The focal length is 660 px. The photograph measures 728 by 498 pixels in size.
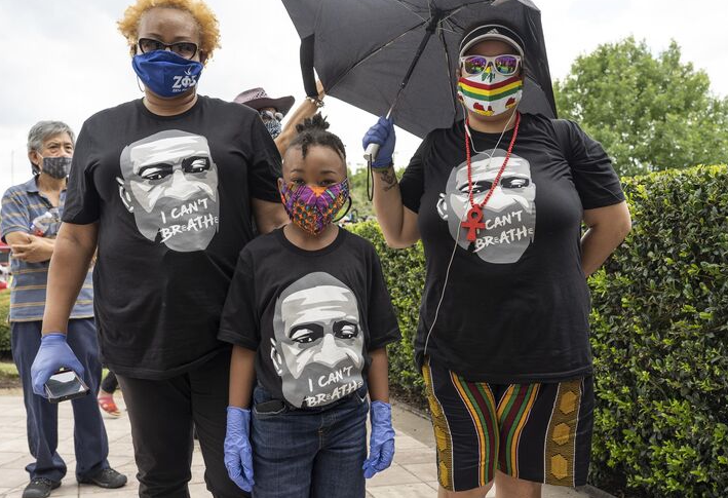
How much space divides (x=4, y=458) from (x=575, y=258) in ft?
15.0

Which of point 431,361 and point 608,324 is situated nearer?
point 431,361

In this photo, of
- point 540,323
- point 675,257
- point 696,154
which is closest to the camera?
point 540,323

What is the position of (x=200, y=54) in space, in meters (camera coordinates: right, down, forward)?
(-0.57, -0.68, 2.32)

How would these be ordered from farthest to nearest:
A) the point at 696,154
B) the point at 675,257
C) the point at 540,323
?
the point at 696,154, the point at 675,257, the point at 540,323

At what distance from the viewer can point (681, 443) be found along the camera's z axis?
320 cm

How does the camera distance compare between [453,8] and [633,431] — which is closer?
[453,8]

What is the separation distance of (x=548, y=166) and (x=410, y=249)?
382 cm

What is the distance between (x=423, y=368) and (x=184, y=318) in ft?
2.79

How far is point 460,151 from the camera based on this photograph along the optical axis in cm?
228

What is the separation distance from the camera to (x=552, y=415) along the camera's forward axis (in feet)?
7.12

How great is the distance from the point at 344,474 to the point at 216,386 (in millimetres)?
509

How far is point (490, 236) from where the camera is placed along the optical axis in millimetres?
2140

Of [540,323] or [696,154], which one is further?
[696,154]

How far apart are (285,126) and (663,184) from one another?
6.27 feet

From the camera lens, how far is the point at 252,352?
209 cm

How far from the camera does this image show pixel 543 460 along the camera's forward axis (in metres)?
2.19

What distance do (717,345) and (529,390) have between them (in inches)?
51.2

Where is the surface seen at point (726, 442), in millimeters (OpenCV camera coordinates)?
(1583, 843, 2870)

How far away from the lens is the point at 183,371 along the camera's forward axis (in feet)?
6.93

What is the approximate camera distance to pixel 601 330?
369 centimetres

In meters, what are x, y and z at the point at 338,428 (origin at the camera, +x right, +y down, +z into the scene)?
(-0.08, 0.57, 2.09)

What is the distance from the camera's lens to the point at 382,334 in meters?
2.20
